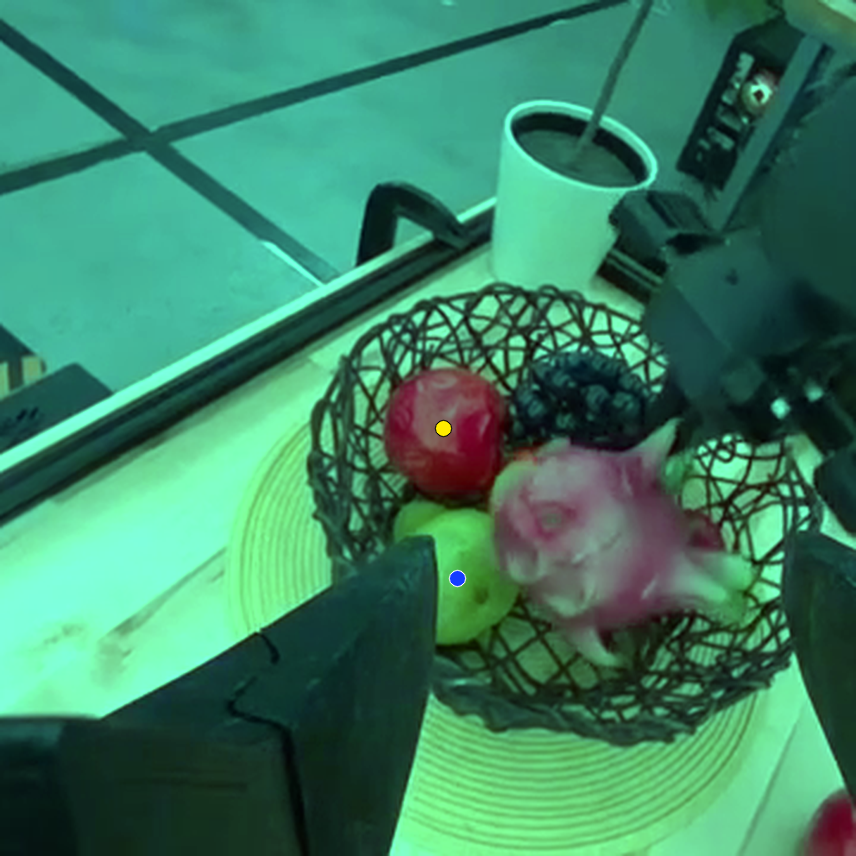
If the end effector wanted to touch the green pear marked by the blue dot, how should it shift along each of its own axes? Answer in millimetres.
56 mm to the left, 161 mm down and 271 mm forward
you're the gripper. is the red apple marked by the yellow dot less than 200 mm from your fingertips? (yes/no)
No
